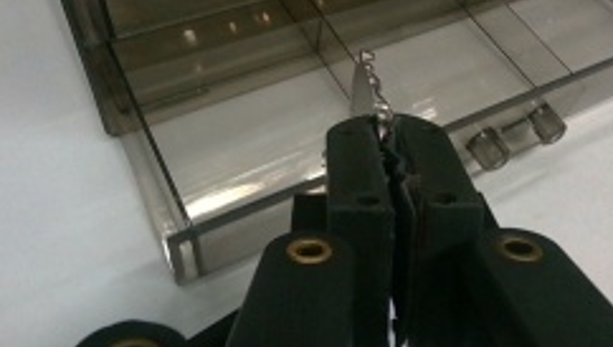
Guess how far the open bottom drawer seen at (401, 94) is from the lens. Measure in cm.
Somewhere near 20.5 centimeters.

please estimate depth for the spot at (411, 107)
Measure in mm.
Depth: 202 millimeters.

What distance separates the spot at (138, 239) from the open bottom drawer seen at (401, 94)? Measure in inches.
Around 4.2 inches.

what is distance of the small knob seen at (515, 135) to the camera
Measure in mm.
The small knob seen at (515, 135) sits about 176 millimeters away.

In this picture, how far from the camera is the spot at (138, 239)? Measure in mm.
166 millimeters.

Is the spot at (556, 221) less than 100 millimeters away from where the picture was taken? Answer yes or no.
no

